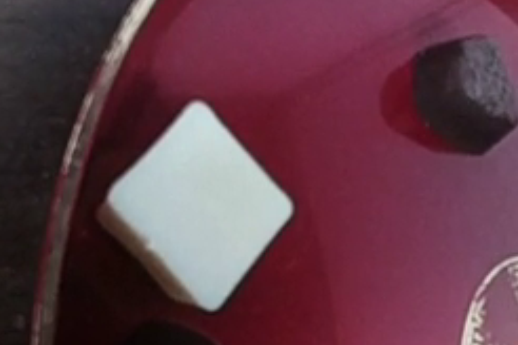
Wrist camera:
Does a 1 cm opening suffice to grasp the white cube @ <196, 209> across its width?
Answer: no
How long would a straight line from the red plate @ <422, 257> to the white cube @ <196, 209> be? Roughly is fine.
Answer: 8 cm
distance camera the white cube @ <196, 209>
Roughly is fine.
Answer: 12 cm
